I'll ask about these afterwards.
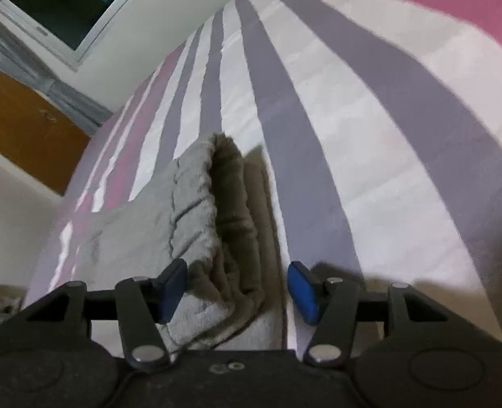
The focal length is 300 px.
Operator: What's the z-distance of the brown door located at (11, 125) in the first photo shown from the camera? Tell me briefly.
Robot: Estimated at 1807 millimetres.
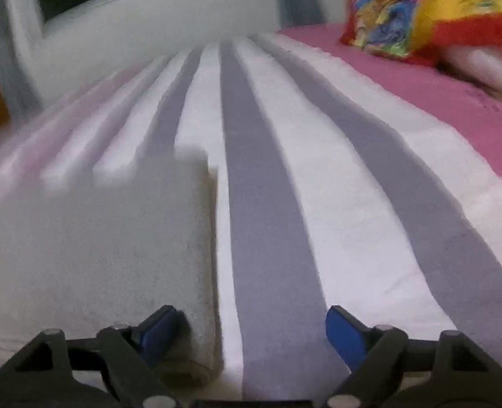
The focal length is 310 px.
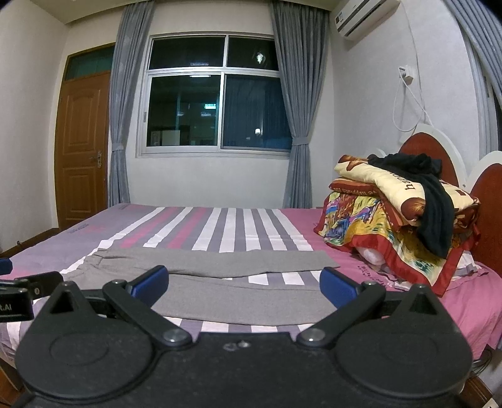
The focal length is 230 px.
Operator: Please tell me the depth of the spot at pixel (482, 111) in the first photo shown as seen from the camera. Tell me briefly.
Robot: I'd estimate 123 millimetres.
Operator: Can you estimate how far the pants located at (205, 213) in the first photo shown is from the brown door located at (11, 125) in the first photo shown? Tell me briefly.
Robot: Roughly 2650 millimetres in a straight line.
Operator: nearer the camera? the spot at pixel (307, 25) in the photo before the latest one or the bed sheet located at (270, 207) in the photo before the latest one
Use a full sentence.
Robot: The bed sheet located at (270, 207) in the photo before the latest one is nearer the lens.
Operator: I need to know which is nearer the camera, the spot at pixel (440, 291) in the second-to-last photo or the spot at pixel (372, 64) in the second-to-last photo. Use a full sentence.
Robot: The spot at pixel (440, 291) in the second-to-last photo is in front.
